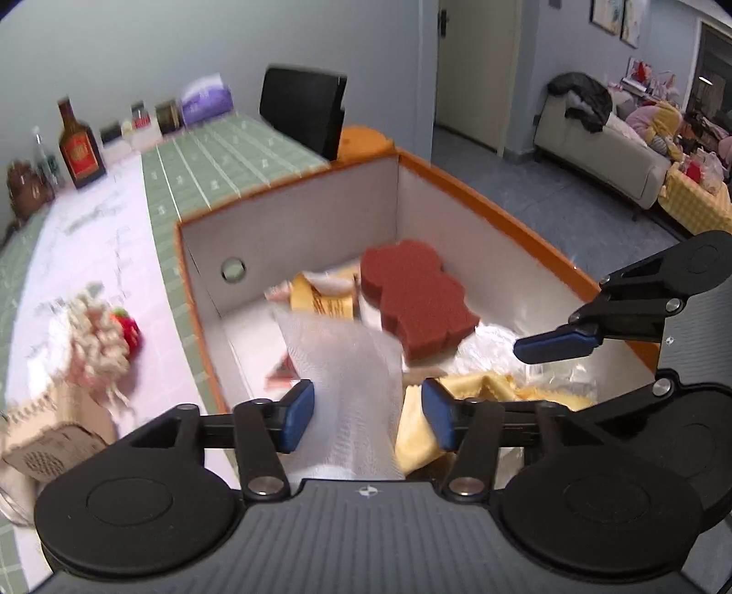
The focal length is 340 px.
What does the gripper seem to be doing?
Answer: Reaching into a bin of mixed items
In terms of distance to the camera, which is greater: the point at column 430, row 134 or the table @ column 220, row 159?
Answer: The point at column 430, row 134.
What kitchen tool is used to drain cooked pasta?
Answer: A colander
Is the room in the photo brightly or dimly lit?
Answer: The room is fairly brightly and evenly lit.
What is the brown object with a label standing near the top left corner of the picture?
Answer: A bottle
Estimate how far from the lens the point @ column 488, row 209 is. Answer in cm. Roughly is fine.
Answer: 24 centimeters.
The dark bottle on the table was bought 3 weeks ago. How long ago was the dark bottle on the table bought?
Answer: 3 weeks ago
